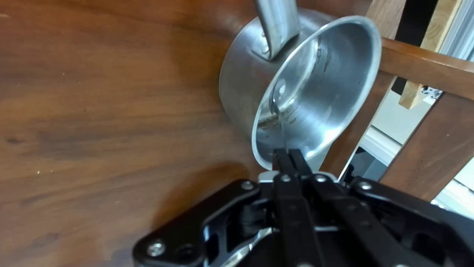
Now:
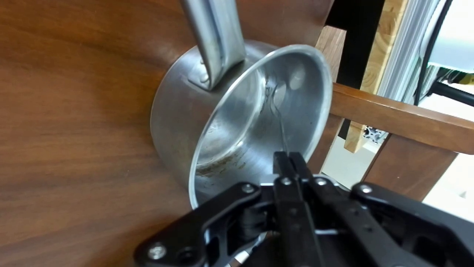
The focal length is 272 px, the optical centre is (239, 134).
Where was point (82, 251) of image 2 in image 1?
[169, 182]
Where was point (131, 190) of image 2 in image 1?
[203, 138]
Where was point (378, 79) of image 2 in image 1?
[444, 30]
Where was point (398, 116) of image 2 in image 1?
[454, 74]
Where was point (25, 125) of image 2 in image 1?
[135, 89]
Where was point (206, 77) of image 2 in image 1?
[266, 49]
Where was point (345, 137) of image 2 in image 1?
[401, 92]
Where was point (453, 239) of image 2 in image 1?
on the gripper
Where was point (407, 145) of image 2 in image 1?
[460, 104]
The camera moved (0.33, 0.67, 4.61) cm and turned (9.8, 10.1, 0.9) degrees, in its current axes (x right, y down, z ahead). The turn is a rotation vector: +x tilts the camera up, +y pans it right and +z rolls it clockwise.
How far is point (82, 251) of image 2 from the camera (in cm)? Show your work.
Same point in image 1: (169, 182)
Lens distortion: small
Without the rotation = (169, 182) rotated by (-9.8, -10.1, -0.9) degrees = (111, 239)
Parallax in x = 111 - 82 = 29 px
Pixels from centre = 111 - 239 = -128 px
Depth = (focal length · move right - pixels from centre · move ahead) / parallax = (272 · 0.33 - (-128) · 4.61) / 29 = (89.76 - (-590.08)) / 29 = 679.84 / 29 = 23.4 cm
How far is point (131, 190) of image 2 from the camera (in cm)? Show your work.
Same point in image 1: (203, 138)
Lens distortion: small
Without the rotation = (203, 138) rotated by (-9.8, -10.1, -0.9) degrees = (152, 187)
Parallax in x = 152 - 131 = 21 px
Pixels from centre = 152 - 239 = -87 px
Depth = (focal length · move right - pixels from centre · move ahead) / parallax = (272 · 0.33 - (-87) · 4.61) / 21 = (89.76 - (-401.07)) / 21 = 490.83 / 21 = 23.4 cm
